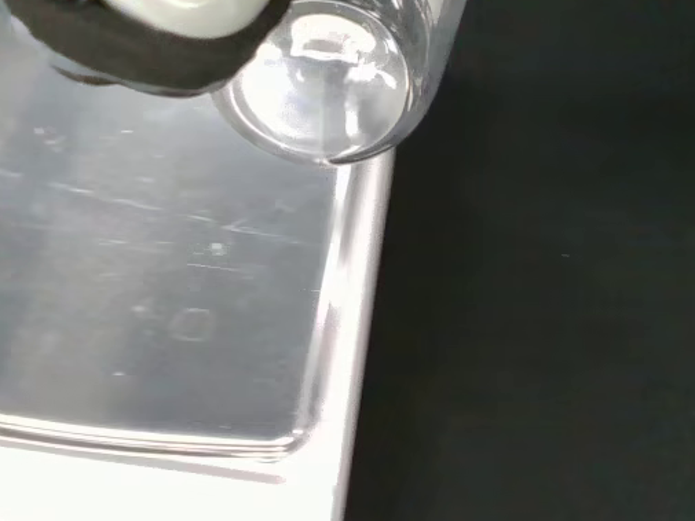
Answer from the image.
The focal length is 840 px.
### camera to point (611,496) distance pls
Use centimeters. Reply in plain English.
In camera coordinates, point (611,496) has a depth of 31.0 centimeters.

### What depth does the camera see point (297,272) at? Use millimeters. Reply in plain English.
In camera coordinates, point (297,272) has a depth of 268 millimeters.

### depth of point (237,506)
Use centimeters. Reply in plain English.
Seen from the camera, point (237,506) lies at a depth of 24.8 centimeters.

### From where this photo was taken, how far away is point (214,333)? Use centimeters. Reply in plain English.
Point (214,333) is at a depth of 26.1 centimeters.

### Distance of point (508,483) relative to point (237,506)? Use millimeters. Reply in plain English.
The 3D distance between point (237,506) and point (508,483) comes to 113 millimeters.

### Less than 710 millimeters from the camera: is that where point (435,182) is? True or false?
True.

